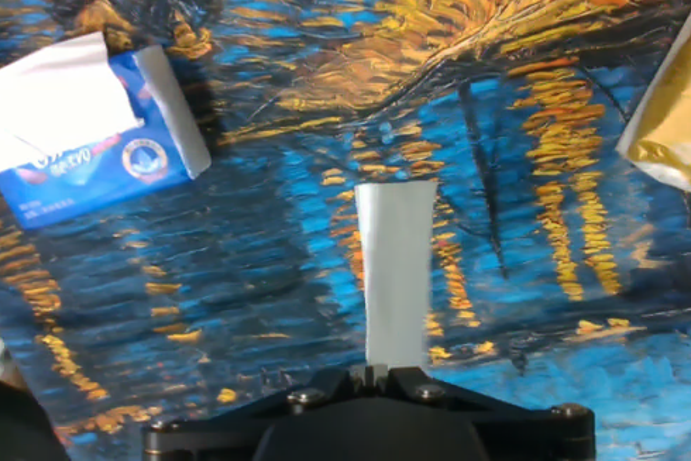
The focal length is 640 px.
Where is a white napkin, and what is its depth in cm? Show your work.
Location: (45, 106)
Endpoints: (16, 62), (51, 155)
Size in pixels = sqrt((51 - 16)^2 + (155 - 62)^2) = 99 px
True size: about 6.9 cm
Distance = focal length * true size / size in pixels = 640 * 6.9 / 99 = 44.6 cm
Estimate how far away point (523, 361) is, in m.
0.533
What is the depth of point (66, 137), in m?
0.446
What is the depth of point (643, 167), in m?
0.436
